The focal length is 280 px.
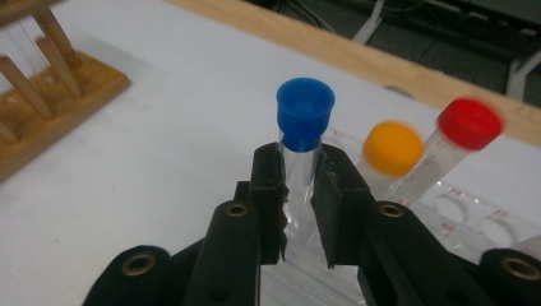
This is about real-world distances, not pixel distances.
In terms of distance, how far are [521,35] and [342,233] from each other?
2.18 meters

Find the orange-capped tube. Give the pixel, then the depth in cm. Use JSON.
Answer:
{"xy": [392, 148], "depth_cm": 10.3}

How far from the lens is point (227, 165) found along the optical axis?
235mm

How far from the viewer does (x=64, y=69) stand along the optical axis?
8.73 inches

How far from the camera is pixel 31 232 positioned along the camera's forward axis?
191mm

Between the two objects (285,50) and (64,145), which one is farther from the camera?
(285,50)

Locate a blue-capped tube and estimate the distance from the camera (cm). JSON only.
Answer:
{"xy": [304, 128], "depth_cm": 6.5}

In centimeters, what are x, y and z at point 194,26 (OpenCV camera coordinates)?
(-9.5, -15.9, 34.7)

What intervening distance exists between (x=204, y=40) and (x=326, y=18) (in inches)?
55.95

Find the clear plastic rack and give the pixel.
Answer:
[466,211]

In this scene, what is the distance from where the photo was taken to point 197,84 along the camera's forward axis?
0.942ft

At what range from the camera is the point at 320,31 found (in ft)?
1.30

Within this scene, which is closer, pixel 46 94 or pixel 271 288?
pixel 271 288

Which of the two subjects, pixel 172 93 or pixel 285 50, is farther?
pixel 285 50

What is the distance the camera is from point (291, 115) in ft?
0.21

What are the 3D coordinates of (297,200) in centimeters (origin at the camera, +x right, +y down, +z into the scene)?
(1.0, 1.7, 9.7)

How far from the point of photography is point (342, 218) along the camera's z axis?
0.08m

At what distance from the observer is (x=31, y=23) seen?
1.058 ft

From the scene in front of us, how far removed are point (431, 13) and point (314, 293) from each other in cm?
198.2

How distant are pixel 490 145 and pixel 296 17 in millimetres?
1474

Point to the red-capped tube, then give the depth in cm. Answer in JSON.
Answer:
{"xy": [470, 123], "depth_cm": 10.6}
